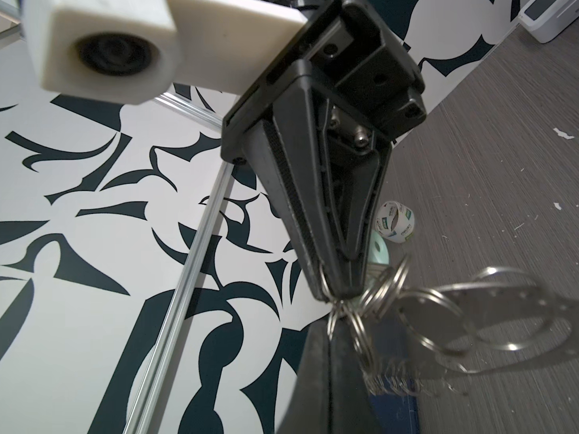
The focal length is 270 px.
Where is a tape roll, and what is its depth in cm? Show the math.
Position in the image: (395, 219)
Edge pixels: (386, 239), (403, 205)
Size in pixels = √((403 − 386)² + (239 − 205)²) = 38 px
True size ≈ 8.4 cm
Depth = focal length × true size ÷ size in pixels = 270 × 8.4 ÷ 38 = 59.7 cm
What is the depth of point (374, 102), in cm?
13.2
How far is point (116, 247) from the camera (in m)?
0.51
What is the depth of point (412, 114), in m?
0.14
